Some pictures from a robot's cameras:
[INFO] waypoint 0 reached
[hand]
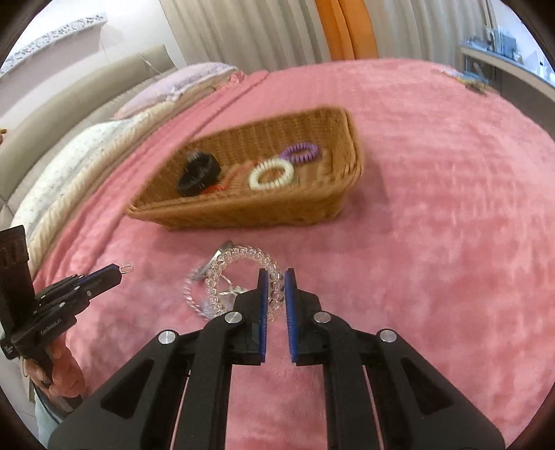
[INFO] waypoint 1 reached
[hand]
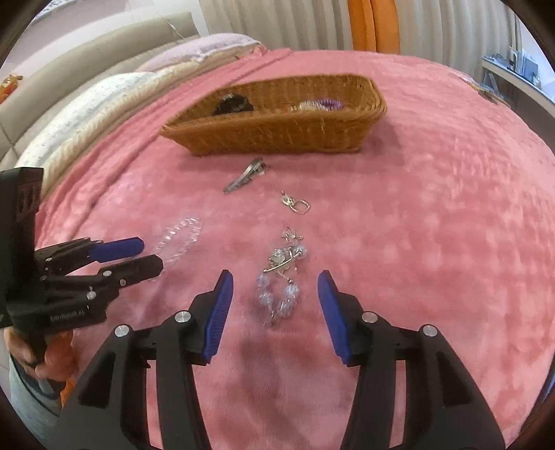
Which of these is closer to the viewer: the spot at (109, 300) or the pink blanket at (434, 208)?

spot at (109, 300)

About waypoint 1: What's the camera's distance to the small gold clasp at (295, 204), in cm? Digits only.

18.5

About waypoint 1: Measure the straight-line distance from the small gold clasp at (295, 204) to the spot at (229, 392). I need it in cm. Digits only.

15.5

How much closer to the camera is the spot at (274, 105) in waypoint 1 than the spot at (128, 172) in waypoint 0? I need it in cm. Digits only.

16.8

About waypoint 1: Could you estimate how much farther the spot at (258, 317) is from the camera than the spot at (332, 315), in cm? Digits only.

4.1

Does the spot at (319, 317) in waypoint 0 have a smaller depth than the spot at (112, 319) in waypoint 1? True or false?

True

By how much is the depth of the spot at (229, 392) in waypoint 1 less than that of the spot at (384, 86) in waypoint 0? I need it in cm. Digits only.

34.8

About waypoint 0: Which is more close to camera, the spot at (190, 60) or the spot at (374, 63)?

spot at (374, 63)

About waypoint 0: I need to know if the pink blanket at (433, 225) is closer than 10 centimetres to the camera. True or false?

False

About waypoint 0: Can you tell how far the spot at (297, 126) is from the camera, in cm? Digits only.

27.9

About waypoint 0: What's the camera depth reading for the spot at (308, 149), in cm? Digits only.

27.5

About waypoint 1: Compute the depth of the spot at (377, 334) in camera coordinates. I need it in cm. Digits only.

6.4

